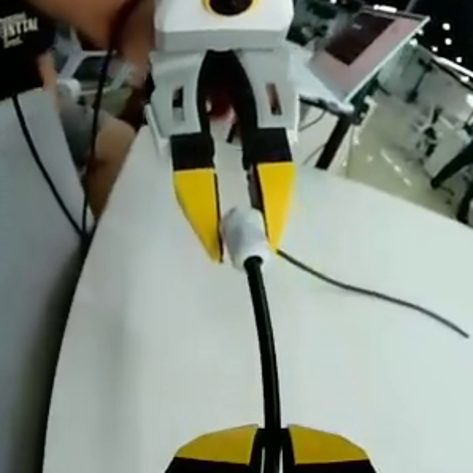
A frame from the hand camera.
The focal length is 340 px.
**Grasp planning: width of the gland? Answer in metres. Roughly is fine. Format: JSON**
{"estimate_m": 0.02}

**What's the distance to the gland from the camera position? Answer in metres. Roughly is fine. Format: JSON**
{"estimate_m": 0.16}

